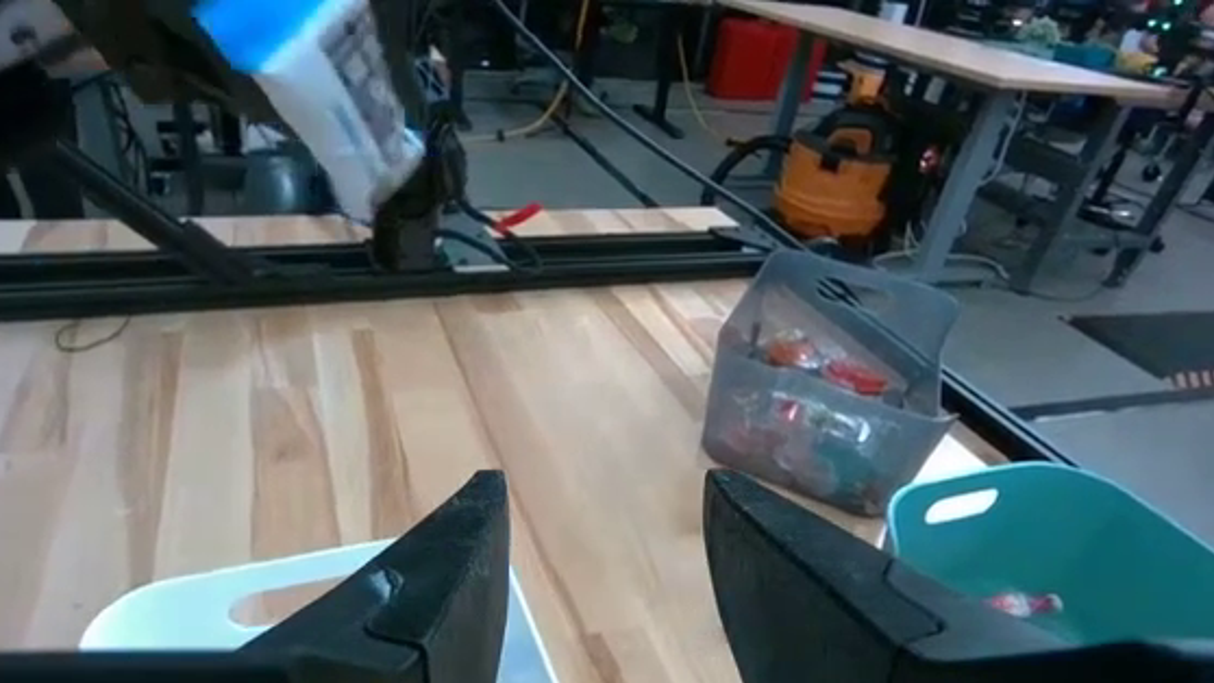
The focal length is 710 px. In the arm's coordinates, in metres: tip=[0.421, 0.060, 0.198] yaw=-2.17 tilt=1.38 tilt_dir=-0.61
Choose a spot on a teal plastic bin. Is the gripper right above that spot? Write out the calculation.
Teal plastic bin: at (1067, 540)
Spot straight below the gripper: below the image
Error right in the image ≈ 0.262 m
Error up in the image ≈ 0.178 m
Image right, in the arm's axes = (cos(yaw), sin(yaw)) = (cos(-2.17), sin(-2.17)) = (-0.564, -0.826)
Image up, in the arm's axes = (-sin(yaw), cos(yaw)) = (0.826, -0.564)
Move = error right × image right + error up × image up = 0.262 × (-0.564, -0.826) + 0.178 × (0.826, -0.564) = (-0.001, -0.317) m
New position = tip + move = (0.421, 0.060) + (-0.001, -0.317) = (0.420, -0.257) m
Length of the move = √((-0.001)² + (-0.317)²) = 0.317 m
Lined up (within 0.02 m)? 0.317 ≥ 0.02, so no
